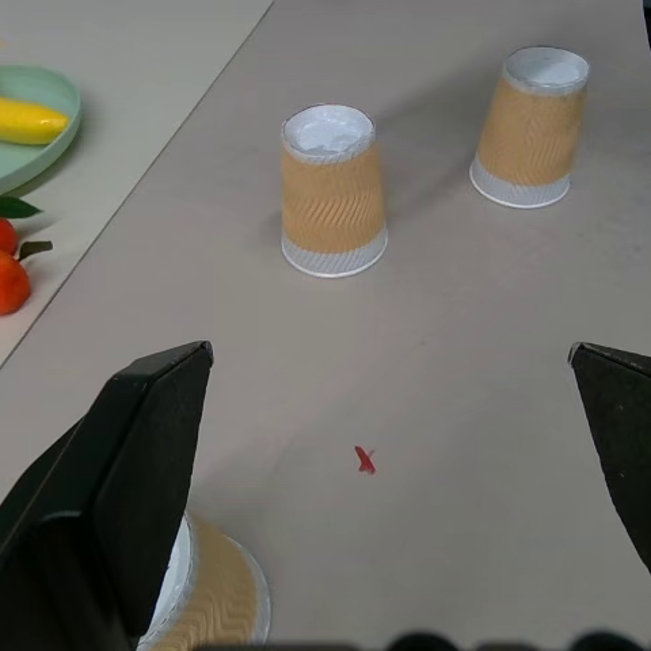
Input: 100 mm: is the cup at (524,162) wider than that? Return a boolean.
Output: false
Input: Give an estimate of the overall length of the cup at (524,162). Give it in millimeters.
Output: 102 mm
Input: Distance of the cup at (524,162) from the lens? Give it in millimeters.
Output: 348 mm
